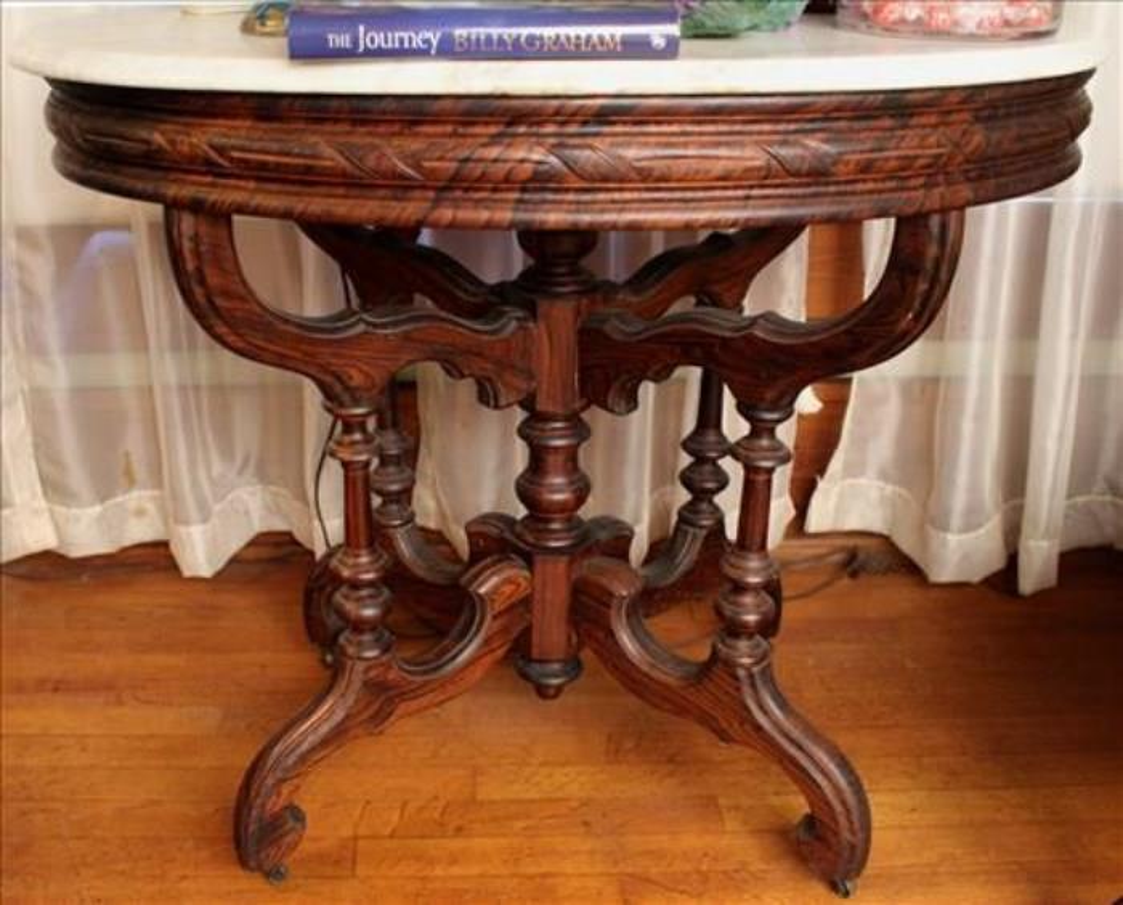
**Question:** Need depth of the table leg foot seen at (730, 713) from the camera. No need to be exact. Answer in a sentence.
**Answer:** It's roughly 5 feet from the lens.

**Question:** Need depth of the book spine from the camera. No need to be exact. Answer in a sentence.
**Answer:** It's roughly 4 feet from the lens.

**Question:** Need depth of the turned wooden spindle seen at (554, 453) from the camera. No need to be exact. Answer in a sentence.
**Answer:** It's roughly 5 feet from the lens.

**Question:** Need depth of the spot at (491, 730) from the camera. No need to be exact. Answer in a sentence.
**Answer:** It's roughly 6 feet from the lens.

